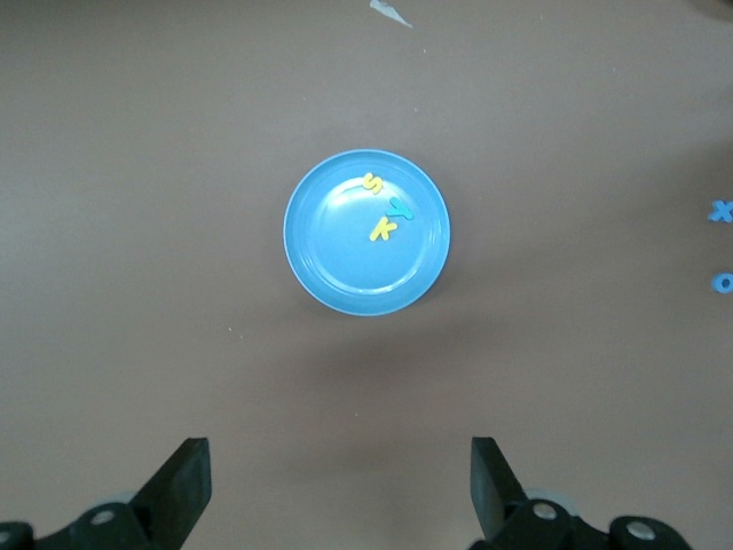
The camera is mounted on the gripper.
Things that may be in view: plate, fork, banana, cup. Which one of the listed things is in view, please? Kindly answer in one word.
Plate

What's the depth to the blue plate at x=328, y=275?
Approximately 0.55m

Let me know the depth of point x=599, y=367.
Approximately 0.57m

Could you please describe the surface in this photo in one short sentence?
It is a plain, smooth, greyish-brown surface with a few small marks.

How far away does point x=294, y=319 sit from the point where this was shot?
Approximately 0.57m

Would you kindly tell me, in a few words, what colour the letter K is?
Yellow.

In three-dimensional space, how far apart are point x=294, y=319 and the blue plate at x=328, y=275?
Approximately 0.07m

